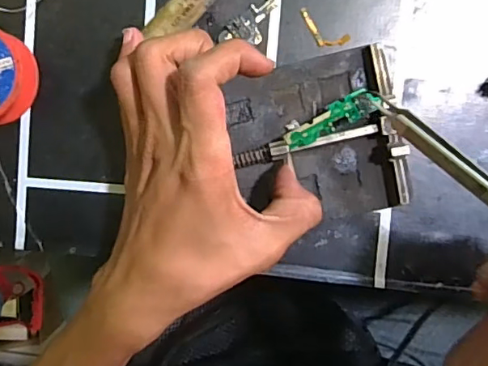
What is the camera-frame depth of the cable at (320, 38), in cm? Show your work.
Edge pixels: (300, 11), (350, 41)
Actual size across the line of sight: about 3.2 cm
Apparent size = sqrt((350 - 300)^2 + (41 - 11)^2) = 58 px
Focal length: about 520 px
Depth = focal length * actual size / apparent size = 520 * 3.2 / 58 = 28.7 cm
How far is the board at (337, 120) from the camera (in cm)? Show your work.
Edge pixels: (286, 143), (380, 97)
Actual size across the line of sight: about 5.5 cm
Apparent size = sqrt((380 - 286)^2 + (143 - 97)^2) = 105 px
Depth = focal length * actual size / apparent size = 520 * 5.5 / 105 = 27.2 cm
